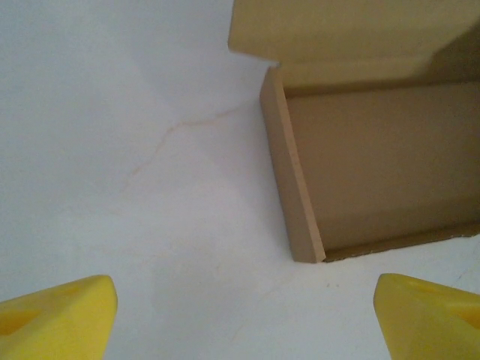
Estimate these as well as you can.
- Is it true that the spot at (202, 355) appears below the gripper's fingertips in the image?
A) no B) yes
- B) yes
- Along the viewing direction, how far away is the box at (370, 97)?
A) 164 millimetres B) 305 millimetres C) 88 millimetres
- B) 305 millimetres
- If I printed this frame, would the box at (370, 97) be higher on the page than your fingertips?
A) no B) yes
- B) yes
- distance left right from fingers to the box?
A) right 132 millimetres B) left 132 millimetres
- A) right 132 millimetres
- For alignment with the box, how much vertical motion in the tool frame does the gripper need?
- Up 17 millimetres
